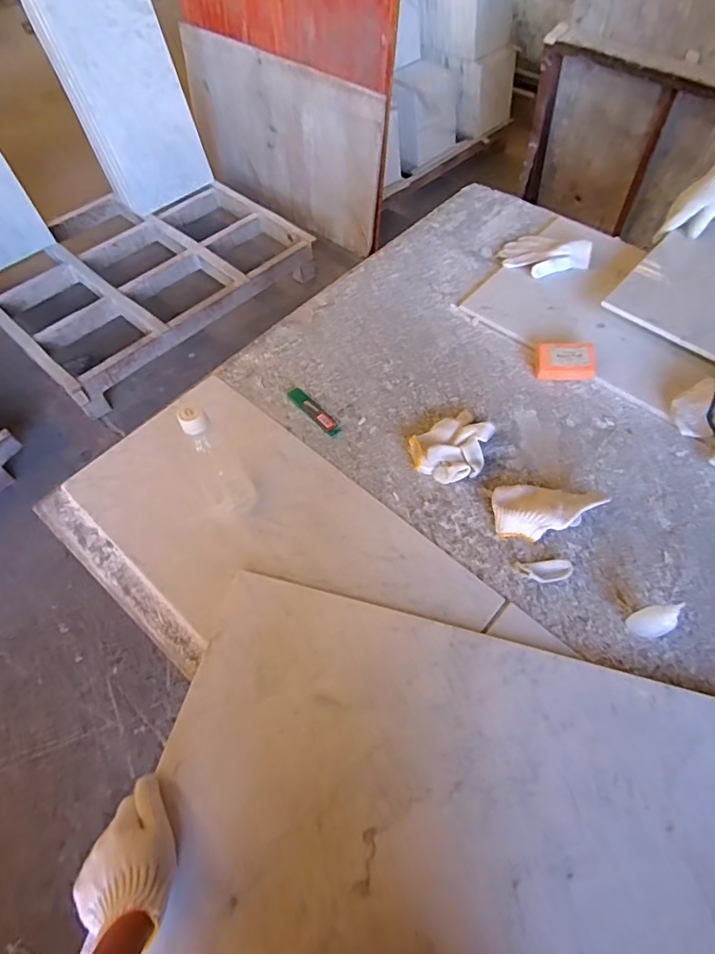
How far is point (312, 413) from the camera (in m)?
0.81
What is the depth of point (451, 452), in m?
0.73
